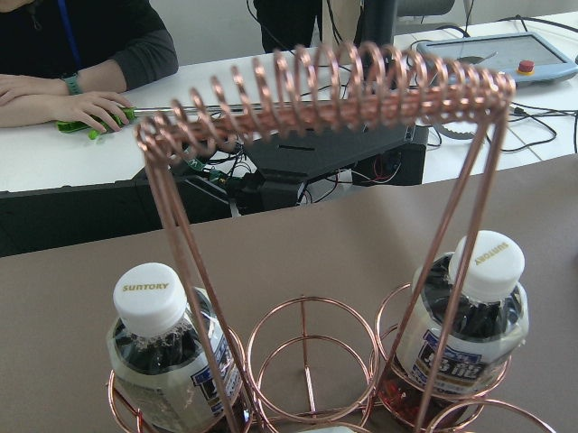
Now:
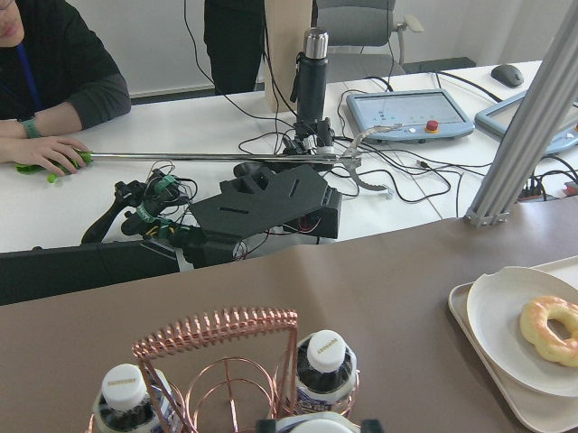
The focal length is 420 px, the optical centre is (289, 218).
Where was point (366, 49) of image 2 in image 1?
[427, 18]
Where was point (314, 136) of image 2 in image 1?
hidden
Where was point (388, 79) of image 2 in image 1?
[465, 28]
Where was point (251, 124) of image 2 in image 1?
hidden
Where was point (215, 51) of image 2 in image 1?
[267, 12]
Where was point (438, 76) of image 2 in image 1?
[524, 22]
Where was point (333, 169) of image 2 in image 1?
hidden
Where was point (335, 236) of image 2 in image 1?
[419, 185]
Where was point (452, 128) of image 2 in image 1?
[551, 70]
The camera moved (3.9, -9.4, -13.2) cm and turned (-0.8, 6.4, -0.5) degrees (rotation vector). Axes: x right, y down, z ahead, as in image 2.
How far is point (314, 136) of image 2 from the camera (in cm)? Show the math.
Same point in image 1: hidden, so can't triangulate
Estimated depth ≈ 95.7 cm
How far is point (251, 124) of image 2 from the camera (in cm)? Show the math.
Same point in image 1: hidden, so can't triangulate
Estimated depth ≈ 110.9 cm
